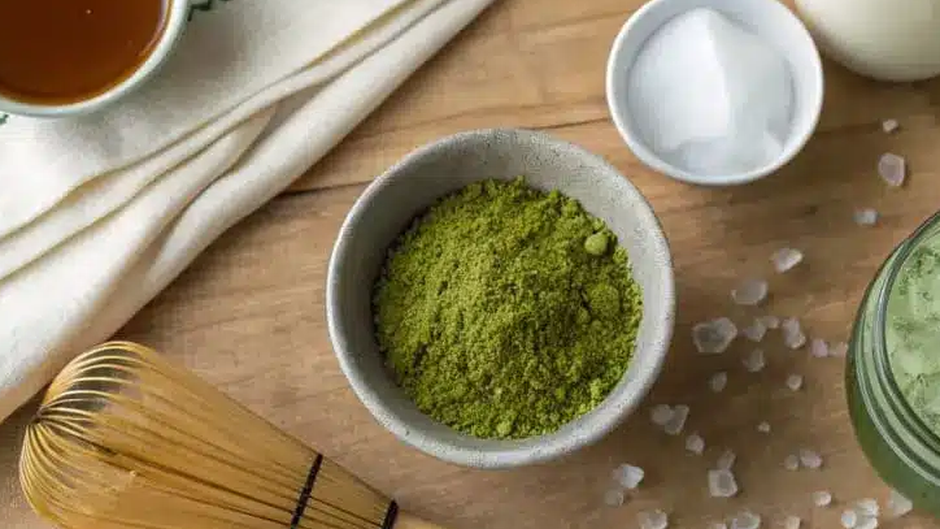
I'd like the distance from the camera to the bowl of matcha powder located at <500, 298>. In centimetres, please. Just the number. 64.5
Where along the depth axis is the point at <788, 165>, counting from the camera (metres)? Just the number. 0.700
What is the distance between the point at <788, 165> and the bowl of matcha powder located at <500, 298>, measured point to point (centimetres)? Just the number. 11.4
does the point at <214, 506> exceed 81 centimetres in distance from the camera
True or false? False.
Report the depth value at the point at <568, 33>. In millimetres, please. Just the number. 708
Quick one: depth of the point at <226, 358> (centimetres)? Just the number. 68.2
